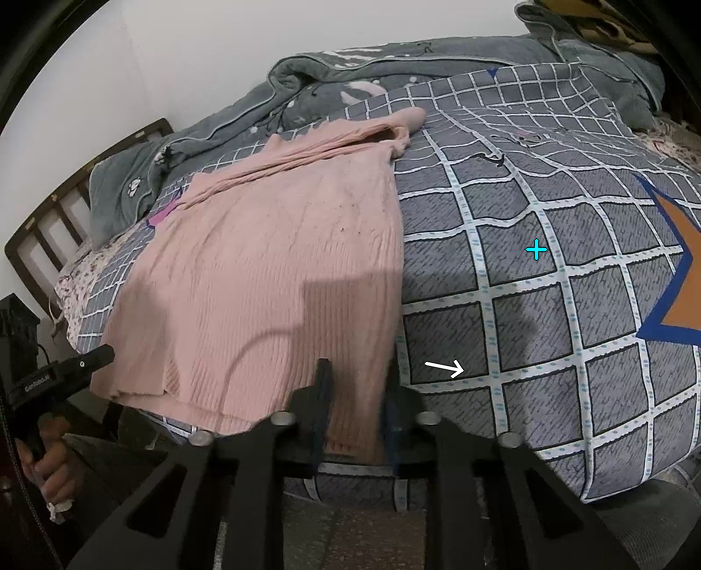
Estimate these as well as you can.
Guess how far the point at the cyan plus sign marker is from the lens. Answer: 0.108 m.
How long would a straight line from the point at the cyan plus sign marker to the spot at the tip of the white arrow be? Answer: 0.069 m.
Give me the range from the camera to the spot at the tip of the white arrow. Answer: 0.104 m.
